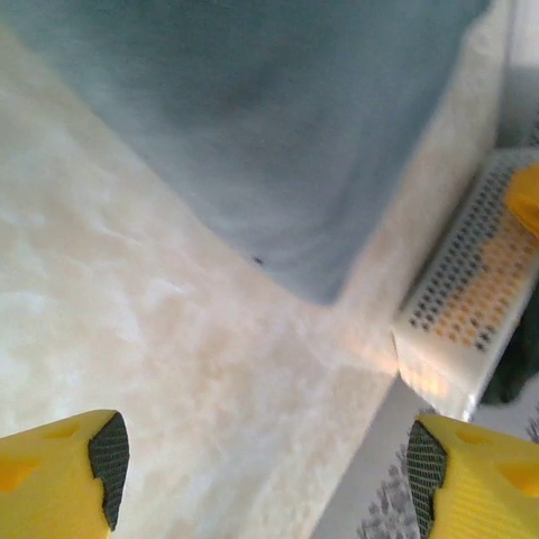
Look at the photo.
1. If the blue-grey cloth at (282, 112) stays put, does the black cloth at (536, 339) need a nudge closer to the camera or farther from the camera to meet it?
Closer
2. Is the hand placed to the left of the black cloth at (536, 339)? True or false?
True
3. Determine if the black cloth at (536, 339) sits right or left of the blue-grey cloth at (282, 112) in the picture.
Right
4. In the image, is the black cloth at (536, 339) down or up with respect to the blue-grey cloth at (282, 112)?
Down
